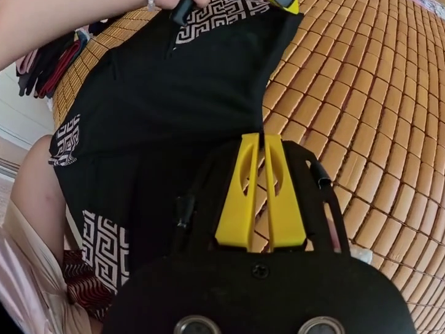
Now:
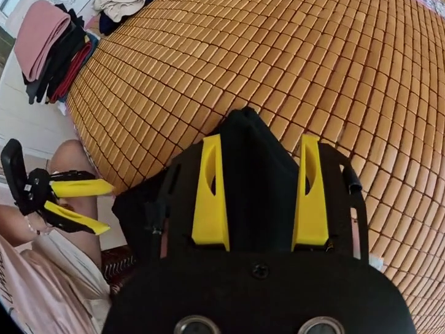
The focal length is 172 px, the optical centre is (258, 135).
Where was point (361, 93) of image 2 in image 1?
[335, 94]
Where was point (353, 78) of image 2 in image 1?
[326, 76]
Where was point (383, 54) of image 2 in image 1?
[368, 50]
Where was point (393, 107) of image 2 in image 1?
[379, 113]
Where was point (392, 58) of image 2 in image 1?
[380, 54]
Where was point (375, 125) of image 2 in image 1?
[352, 136]
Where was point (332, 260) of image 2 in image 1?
on the gripper
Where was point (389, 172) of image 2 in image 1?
[368, 200]
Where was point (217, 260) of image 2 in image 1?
on the gripper
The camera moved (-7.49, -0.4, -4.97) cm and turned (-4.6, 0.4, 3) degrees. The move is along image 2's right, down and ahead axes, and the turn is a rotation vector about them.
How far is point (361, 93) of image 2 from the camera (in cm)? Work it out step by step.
Same point in image 1: (335, 94)
Lens distortion: too large to triangulate
Estimated depth ≈ 24.5 cm
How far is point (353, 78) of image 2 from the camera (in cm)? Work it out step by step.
Same point in image 1: (326, 76)
Lens distortion: too large to triangulate
Estimated depth ≈ 25.4 cm
